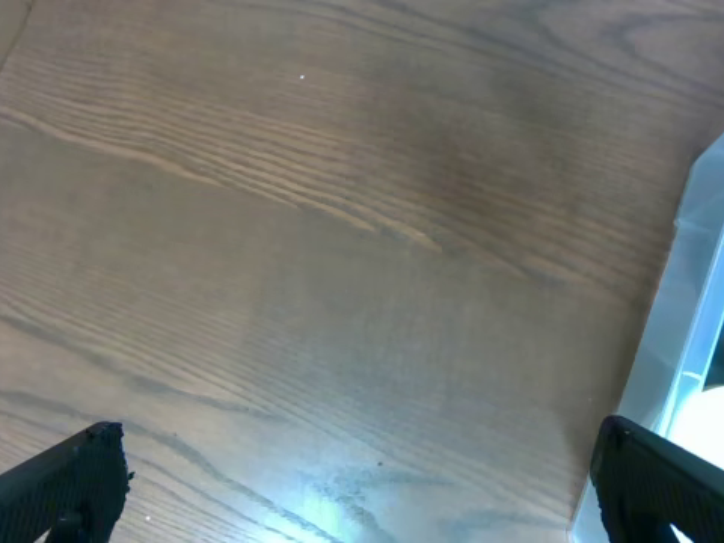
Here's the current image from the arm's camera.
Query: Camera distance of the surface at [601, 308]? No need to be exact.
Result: Depth: 0.41 m.
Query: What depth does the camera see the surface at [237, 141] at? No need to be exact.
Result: I'd estimate 0.48 m.
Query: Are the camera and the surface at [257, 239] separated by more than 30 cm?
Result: Yes.
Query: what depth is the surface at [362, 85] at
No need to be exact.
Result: The surface at [362, 85] sits about 0.48 m away.
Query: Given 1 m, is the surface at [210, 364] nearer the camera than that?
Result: Yes.
